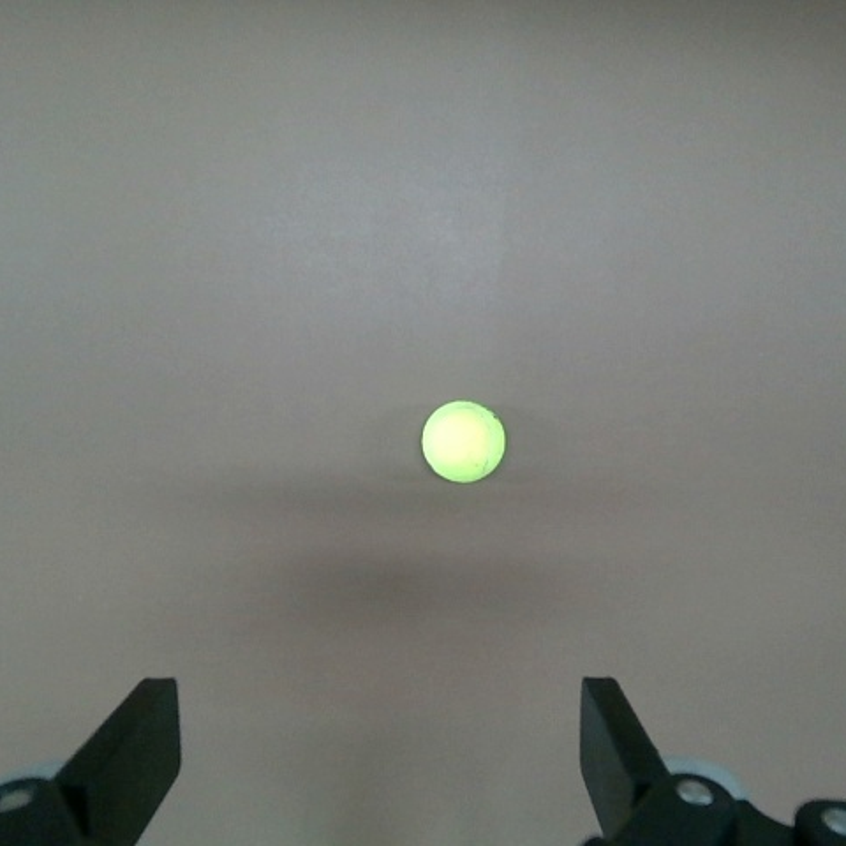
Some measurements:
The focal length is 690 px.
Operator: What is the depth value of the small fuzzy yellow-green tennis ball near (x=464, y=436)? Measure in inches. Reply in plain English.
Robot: Maybe 20.9 inches.
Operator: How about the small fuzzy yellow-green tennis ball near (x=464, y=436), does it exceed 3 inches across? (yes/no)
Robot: No
